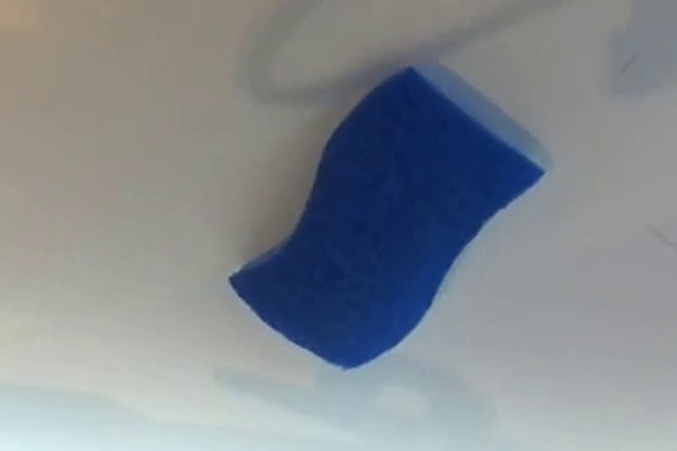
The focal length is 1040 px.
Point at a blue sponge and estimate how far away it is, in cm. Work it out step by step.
Position in the image: (390, 220)
Opposite edges: (284, 336), (485, 97)
Size in the image = √((485 - 284)² + (336 - 97)²) = 312 px
True size ≈ 12.1 cm
Distance = focal length × true size / size in the image = 1040 × 12.1 / 312 = 40.3 cm
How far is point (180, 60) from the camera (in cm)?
38.1
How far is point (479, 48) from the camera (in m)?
0.365
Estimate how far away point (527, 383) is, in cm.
44.6
